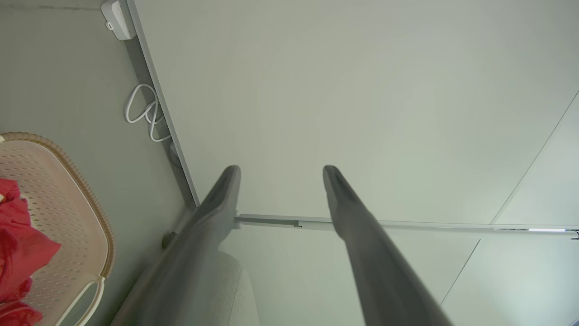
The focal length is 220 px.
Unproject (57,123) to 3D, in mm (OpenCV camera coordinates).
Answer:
(-489, -67, 441)

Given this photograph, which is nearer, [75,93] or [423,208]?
[75,93]

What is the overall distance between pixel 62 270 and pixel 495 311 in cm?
186.0

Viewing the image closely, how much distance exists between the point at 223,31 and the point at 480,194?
0.993 m

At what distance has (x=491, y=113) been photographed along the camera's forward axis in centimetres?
61.4

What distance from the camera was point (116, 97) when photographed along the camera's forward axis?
1.932 feet

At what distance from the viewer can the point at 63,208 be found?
1.210 ft

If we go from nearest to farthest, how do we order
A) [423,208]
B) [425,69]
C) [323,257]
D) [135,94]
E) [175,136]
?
[425,69]
[135,94]
[175,136]
[423,208]
[323,257]

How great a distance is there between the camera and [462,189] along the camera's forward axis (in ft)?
2.509

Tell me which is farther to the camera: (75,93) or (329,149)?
(329,149)

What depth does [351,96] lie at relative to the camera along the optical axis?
62.9 cm

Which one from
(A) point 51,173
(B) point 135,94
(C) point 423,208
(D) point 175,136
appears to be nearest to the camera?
(A) point 51,173

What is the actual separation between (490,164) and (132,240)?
1158 mm

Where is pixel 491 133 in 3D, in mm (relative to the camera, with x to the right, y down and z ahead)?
(614, -66, 645)

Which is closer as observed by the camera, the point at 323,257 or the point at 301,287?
the point at 323,257

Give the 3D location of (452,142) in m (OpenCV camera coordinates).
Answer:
(0.508, -0.038, 0.673)

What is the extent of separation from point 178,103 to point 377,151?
65.2 cm

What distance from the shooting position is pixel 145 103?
70.2 centimetres

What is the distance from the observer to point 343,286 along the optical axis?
45.61 inches

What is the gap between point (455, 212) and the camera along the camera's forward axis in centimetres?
82.3

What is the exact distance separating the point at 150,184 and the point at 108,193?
162mm

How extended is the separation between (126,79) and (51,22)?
21.5 cm

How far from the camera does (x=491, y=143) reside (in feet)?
2.169
